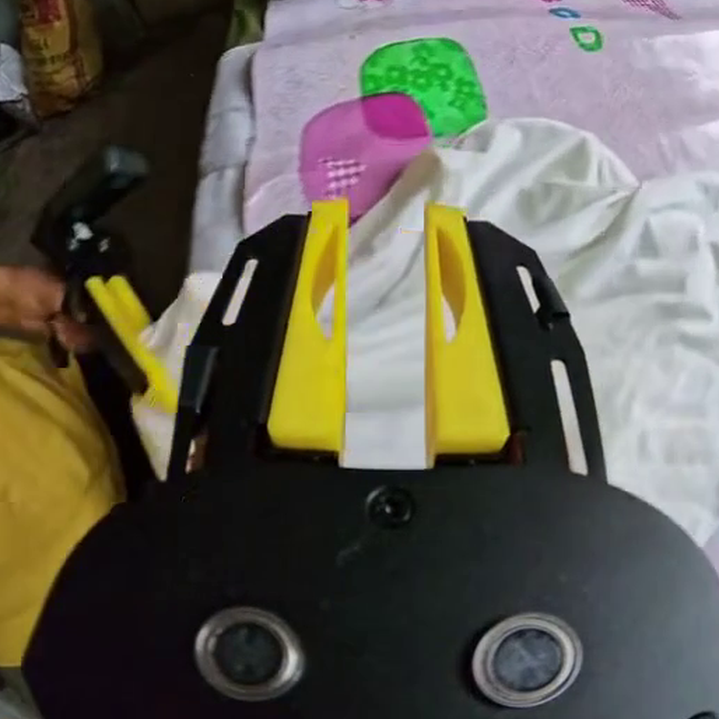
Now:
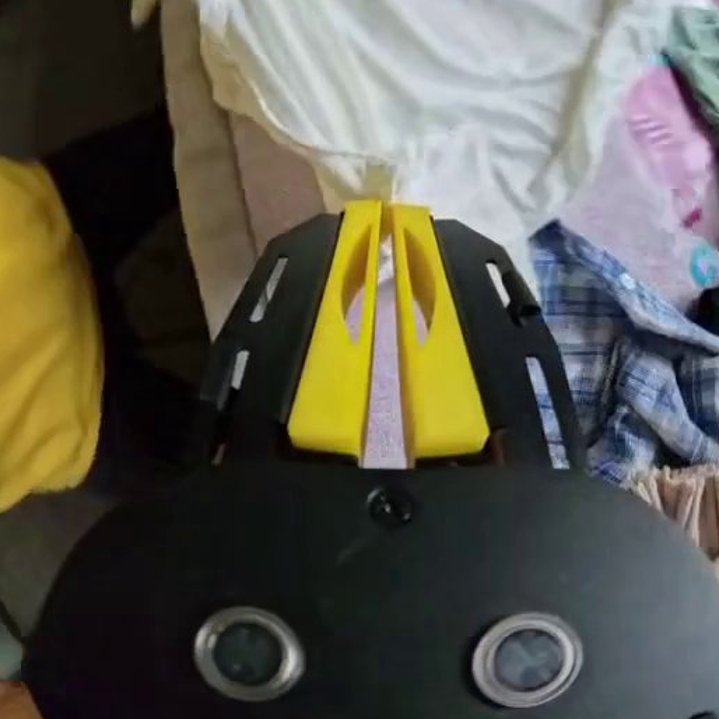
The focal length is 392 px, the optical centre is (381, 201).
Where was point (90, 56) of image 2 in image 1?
[165, 180]
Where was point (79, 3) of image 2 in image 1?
[161, 120]
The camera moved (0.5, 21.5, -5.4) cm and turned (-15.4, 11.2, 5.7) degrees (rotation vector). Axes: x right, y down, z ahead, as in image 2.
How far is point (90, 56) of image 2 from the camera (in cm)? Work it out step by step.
Same point in image 1: (165, 180)
Lens distortion: too large to triangulate
Estimated depth ≈ 115.7 cm
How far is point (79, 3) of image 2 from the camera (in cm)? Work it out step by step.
Same point in image 1: (161, 120)
Lens distortion: too large to triangulate
Estimated depth ≈ 120.6 cm
